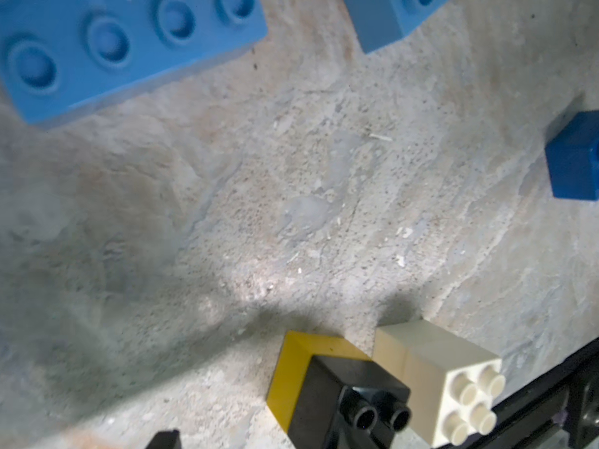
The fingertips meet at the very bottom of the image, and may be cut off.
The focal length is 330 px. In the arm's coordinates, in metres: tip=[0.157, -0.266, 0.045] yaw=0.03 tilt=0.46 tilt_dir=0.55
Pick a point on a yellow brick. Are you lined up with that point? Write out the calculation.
Yellow brick: at (290, 376)
Going straight down, the gripper lands at: (220, 374)
Gap right in the picture ≈ 0.024 m
Gap up in the picture ≈ -0.001 m
Picture right, in the arm's axes = (cos(yaw), sin(yaw)) = (cos(0.03), sin(0.03)) = (1.000, 0.030)
Picture up, in the arm's axes = (-sin(yaw), cos(yaw)) = (-0.030, 1.000)
Move = gap right * picture right + gap up * picture up = 0.024 * (1.000, 0.030) + (-0.001) * (-0.030, 1.000) = (0.024, 0.000) m
Target = tip + move = (0.157, -0.266) + (0.024, 0.000) = (0.181, -0.266) m
Length of the move = sqrt(0.024^2 + 0.000^2) = 0.024 m
Lined up (within 0.02 m)? 0.024 >= 0.02, so no
